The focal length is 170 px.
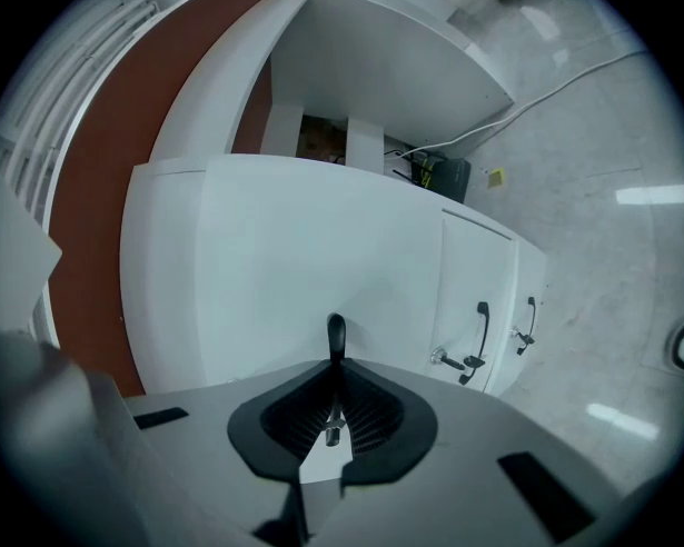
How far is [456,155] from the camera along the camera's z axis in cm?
54.4

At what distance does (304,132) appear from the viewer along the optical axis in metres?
0.63

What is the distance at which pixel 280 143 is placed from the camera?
51.0cm

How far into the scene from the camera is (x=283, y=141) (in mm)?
510

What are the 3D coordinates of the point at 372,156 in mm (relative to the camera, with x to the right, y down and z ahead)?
(119, -469, 583)

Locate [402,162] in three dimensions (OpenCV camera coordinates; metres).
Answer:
(0.278, -0.515, 0.670)

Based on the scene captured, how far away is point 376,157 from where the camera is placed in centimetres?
58.7

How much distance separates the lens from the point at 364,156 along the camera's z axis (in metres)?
0.58

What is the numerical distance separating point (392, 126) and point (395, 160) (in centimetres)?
15.3

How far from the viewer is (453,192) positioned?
54.9 cm

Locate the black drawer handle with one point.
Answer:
[336, 334]

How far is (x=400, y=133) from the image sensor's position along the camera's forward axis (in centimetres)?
58.8
